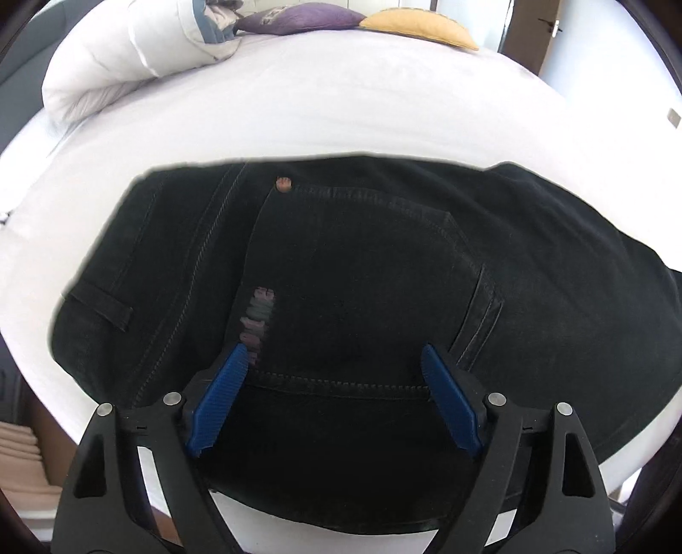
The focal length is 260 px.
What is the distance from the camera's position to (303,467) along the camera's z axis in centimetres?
10.9

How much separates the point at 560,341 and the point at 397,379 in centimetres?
12.1

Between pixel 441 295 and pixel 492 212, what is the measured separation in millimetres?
86

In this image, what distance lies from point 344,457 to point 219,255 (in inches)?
5.36

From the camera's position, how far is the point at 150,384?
0.380 ft

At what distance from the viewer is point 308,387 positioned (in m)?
0.127

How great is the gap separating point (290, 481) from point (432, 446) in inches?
2.96

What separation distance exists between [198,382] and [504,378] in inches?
6.16

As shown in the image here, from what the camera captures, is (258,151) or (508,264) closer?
(508,264)

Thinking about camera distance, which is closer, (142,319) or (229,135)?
(142,319)

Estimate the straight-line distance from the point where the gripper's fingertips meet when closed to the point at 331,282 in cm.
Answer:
3.6

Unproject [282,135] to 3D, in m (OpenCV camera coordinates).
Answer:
(-0.063, -0.168, 0.268)

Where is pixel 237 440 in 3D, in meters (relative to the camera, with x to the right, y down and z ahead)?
(-0.053, 0.085, 0.116)

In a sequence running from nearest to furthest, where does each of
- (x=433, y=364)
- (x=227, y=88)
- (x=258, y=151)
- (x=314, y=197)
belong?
(x=433, y=364), (x=314, y=197), (x=258, y=151), (x=227, y=88)

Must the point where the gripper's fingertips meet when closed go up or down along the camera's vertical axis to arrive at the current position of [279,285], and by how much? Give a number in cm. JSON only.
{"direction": "up", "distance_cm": 3.2}

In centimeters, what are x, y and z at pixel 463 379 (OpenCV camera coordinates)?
(4.9, 3.8, 8.8)

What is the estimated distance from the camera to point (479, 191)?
17.3cm

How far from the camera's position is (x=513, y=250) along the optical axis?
153 mm

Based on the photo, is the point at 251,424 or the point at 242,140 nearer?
the point at 251,424

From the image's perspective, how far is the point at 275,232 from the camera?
0.158 meters

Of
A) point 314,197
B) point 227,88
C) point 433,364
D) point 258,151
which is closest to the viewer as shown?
point 433,364

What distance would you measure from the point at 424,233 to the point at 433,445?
12.0cm

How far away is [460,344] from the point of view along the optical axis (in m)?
0.130

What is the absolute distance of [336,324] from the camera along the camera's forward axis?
13.8cm

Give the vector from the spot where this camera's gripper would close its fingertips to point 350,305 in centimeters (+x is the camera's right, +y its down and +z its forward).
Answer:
(0.7, -2.2, 0.9)

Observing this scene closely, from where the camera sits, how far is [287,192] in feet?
0.552

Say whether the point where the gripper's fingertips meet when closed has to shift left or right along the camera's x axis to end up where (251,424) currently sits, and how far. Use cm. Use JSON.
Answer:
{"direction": "left", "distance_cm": 4.5}
